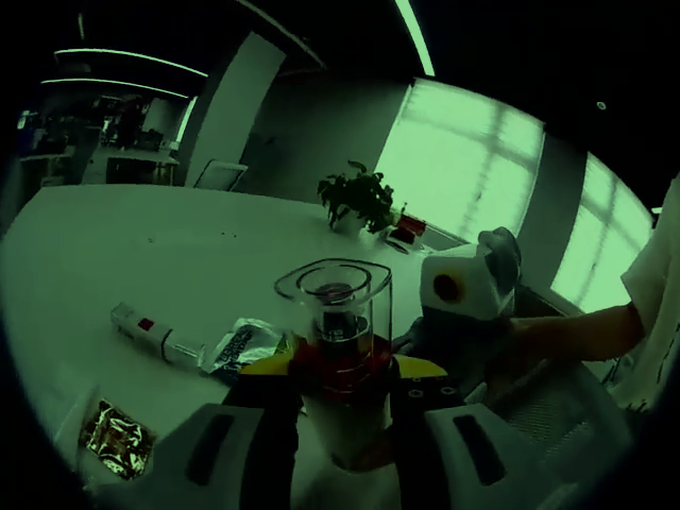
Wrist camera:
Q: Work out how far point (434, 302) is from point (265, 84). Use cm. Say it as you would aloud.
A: three hundred twenty-five centimetres
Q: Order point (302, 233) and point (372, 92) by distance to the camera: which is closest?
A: point (302, 233)
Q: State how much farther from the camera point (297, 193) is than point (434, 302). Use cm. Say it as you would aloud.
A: two hundred seventy-two centimetres
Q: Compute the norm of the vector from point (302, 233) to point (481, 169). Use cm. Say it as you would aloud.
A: two hundred nineteen centimetres
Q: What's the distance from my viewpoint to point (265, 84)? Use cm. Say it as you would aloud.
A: two hundred nineteen centimetres
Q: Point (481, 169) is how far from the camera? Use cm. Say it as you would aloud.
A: one hundred ninety-seven centimetres
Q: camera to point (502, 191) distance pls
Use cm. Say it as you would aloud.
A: one hundred ninety centimetres
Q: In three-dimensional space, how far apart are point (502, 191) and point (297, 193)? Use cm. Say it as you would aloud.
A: two hundred fifty-one centimetres
